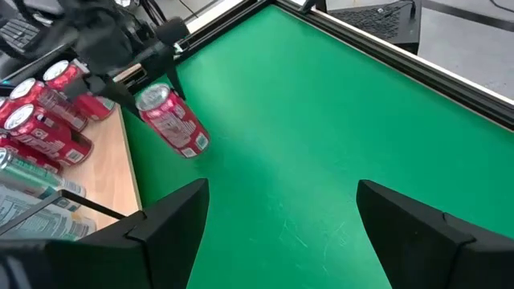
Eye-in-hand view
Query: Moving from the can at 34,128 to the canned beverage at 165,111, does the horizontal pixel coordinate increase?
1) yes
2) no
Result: 1) yes
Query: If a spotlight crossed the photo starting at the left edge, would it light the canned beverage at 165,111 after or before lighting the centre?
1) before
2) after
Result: 1) before
